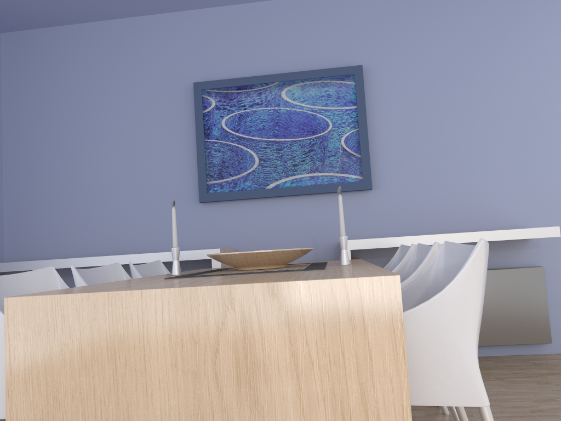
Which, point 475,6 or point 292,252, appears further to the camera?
point 475,6

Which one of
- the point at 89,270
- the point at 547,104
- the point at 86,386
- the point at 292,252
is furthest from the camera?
the point at 547,104

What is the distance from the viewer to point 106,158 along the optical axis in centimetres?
374

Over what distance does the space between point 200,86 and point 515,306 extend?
2.69 meters

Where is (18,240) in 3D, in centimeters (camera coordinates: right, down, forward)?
(-203, 24, 377)

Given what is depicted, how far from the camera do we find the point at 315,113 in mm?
3508

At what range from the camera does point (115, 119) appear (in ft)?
12.3

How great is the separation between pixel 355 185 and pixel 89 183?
2025 mm

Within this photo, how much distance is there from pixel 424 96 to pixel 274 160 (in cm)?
118

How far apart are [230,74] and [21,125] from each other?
172 centimetres

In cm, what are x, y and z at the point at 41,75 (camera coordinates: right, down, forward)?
(-189, -107, 386)

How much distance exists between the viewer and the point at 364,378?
1.13 metres

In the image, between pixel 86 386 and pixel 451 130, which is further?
pixel 451 130

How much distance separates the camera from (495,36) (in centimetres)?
347

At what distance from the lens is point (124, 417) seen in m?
1.19

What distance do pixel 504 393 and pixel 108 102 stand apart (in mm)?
3314

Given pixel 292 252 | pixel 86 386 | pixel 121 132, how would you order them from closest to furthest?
pixel 86 386
pixel 292 252
pixel 121 132

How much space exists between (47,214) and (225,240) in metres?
1.43

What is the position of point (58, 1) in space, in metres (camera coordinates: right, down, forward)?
(-1.61, -1.51, 3.52)

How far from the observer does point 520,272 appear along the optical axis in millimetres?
3248

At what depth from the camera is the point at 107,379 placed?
120 centimetres

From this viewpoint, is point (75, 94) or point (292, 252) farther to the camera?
point (75, 94)

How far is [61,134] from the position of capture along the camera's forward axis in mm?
3796
